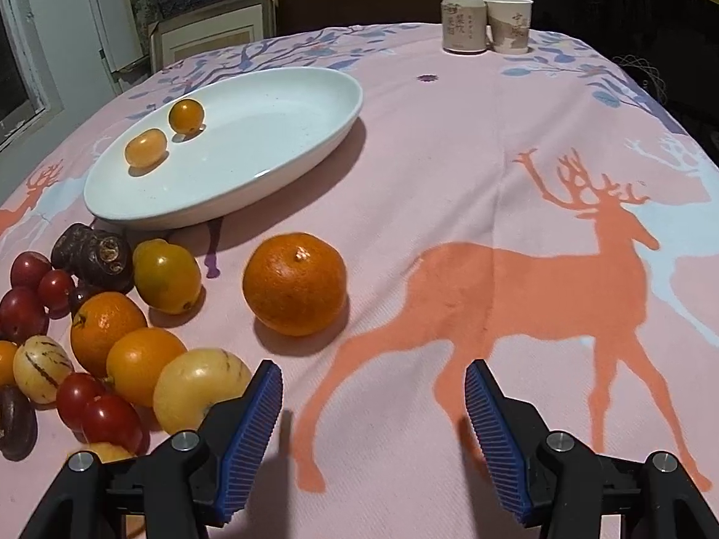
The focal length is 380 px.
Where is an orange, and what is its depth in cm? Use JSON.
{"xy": [296, 275], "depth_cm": 15.5}
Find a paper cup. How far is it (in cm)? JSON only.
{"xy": [507, 14], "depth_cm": 41.9}
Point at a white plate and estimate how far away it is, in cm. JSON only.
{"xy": [272, 125], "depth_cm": 32.8}
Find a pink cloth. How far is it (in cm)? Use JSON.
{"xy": [672, 294], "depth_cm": 16.1}
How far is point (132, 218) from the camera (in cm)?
20.1
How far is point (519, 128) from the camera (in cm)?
28.8
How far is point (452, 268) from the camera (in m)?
0.184
